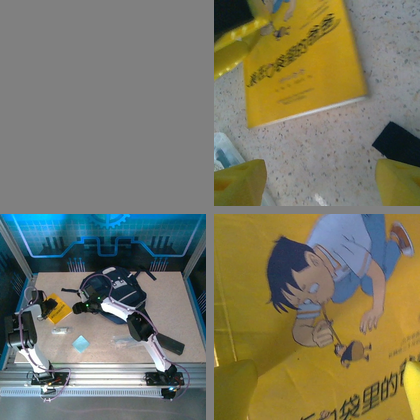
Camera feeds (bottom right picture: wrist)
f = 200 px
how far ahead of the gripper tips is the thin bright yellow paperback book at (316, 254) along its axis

about 0.035 meters

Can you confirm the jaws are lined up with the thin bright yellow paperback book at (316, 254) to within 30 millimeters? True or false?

false

